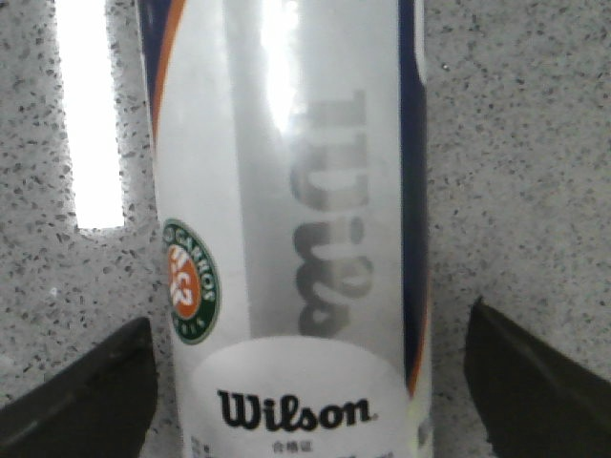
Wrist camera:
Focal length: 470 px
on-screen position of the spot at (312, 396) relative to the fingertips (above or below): below
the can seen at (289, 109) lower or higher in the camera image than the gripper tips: higher
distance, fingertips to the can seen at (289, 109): 6 cm
